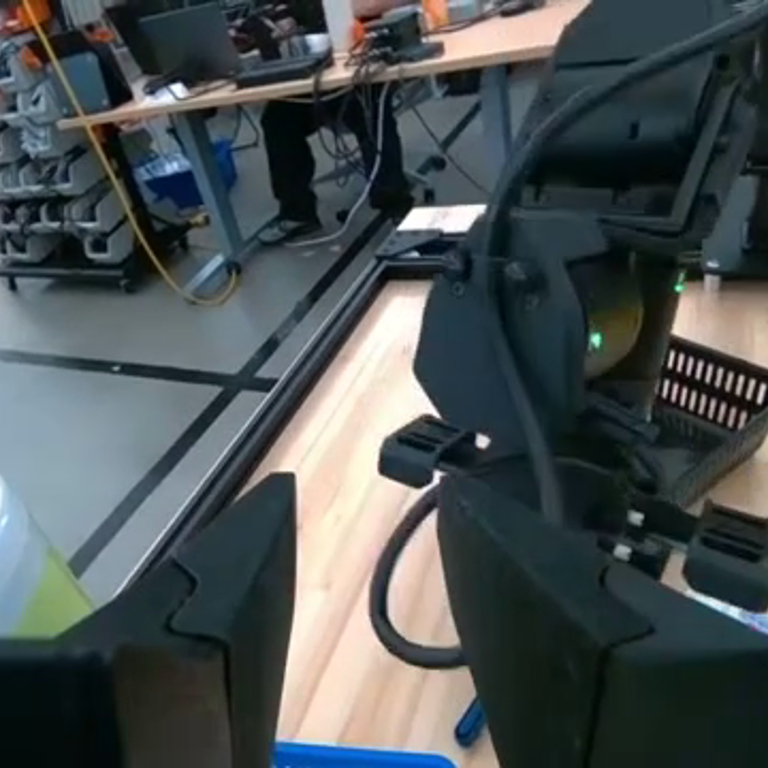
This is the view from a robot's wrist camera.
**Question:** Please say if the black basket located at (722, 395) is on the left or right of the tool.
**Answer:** Right

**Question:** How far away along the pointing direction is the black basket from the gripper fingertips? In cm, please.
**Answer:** Approximately 32.8 centimeters

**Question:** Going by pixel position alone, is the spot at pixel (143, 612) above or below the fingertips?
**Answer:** Below

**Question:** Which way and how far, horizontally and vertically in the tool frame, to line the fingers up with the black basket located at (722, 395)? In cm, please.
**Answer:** 26.1 centimeters right, then 10.1 centimeters down

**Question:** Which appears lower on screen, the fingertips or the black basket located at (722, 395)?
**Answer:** The fingertips

